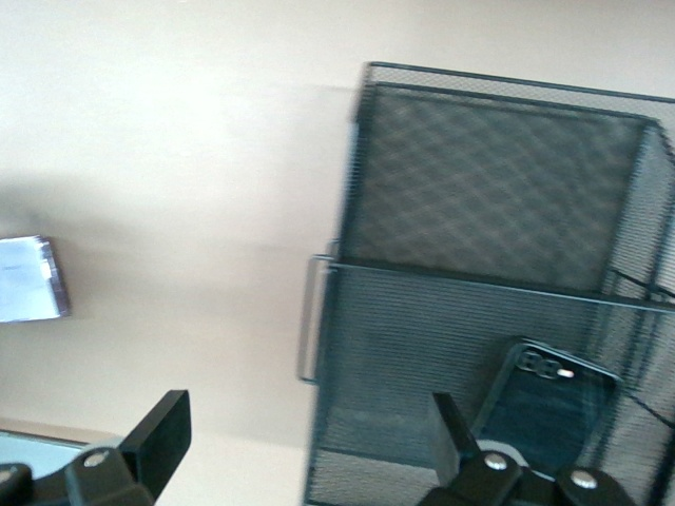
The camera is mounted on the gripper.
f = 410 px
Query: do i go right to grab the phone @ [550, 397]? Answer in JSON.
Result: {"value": true}
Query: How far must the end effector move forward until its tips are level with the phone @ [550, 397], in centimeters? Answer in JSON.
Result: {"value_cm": 9.0}
